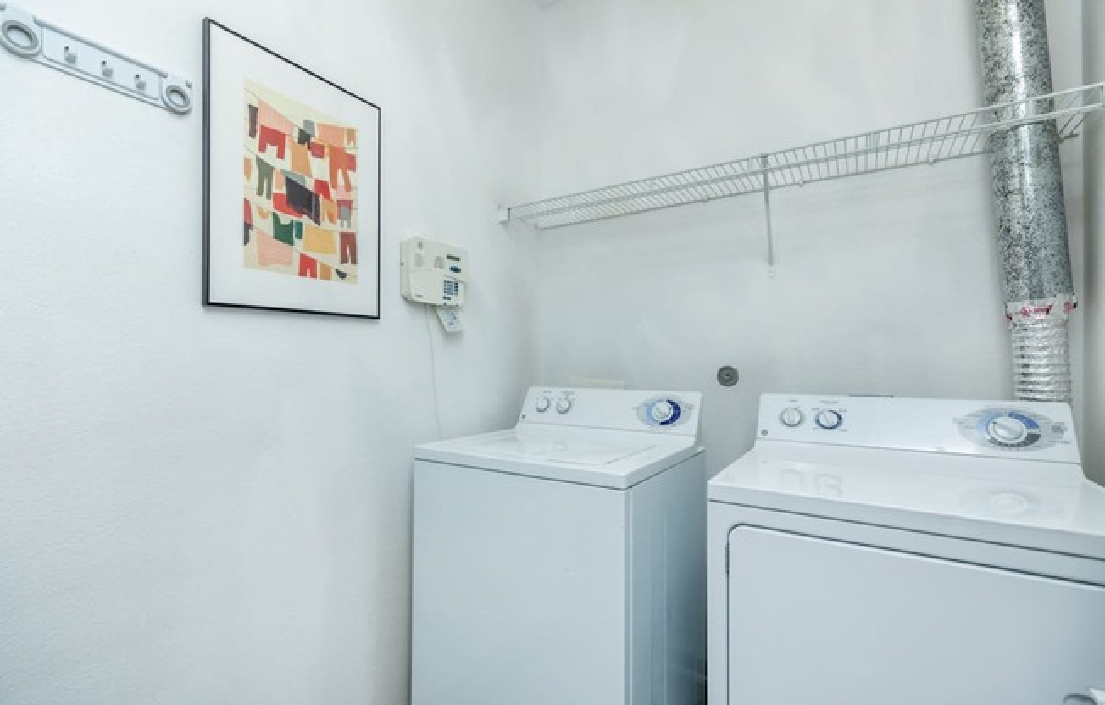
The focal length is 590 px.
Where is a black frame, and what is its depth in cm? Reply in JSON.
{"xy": [207, 173], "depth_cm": 128.7}
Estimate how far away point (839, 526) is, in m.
1.14
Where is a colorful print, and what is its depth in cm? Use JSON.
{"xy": [299, 190], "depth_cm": 146.7}
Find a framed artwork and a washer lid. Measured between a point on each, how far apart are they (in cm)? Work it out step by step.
Framed artwork: at (285, 185), depth ≈ 143.9 cm
Washer lid: at (566, 453), depth ≈ 161.3 cm
Offset across the image ≈ 97.5 cm
Depth offset = 161.3 - 143.9 = 17.4 cm
Total distance = sqrt(offset across the image^2 + depth offset^2) = sqrt(97.5^2 + 17.4^2) = 99.0 cm
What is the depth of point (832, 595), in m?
1.13
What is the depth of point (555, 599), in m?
1.41
